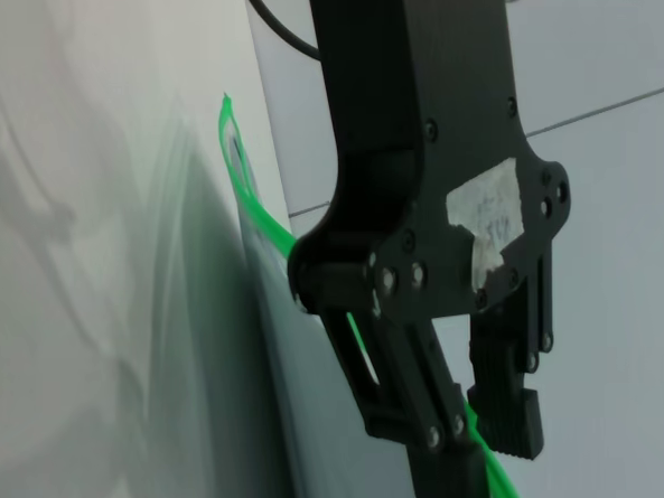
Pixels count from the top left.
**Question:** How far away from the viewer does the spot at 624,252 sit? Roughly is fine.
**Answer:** about 49 cm

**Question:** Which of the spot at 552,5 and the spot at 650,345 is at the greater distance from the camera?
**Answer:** the spot at 552,5

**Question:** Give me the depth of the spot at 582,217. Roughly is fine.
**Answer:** about 51 cm

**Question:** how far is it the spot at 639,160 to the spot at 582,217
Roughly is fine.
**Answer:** about 6 cm

